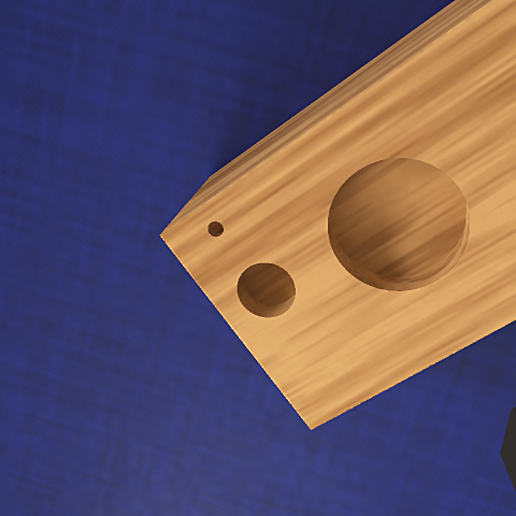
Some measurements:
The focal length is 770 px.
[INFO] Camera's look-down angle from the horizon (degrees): 68
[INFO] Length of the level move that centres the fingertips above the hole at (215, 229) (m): 0.02
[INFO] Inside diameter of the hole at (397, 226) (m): 0.04
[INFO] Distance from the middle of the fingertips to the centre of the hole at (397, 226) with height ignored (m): 0.03
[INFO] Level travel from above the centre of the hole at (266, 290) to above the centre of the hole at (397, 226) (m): 0.04
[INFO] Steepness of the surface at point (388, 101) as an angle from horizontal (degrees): 0
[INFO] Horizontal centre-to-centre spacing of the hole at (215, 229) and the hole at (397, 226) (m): 0.05
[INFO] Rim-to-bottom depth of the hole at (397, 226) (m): 0.01
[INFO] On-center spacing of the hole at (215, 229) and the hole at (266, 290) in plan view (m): 0.02
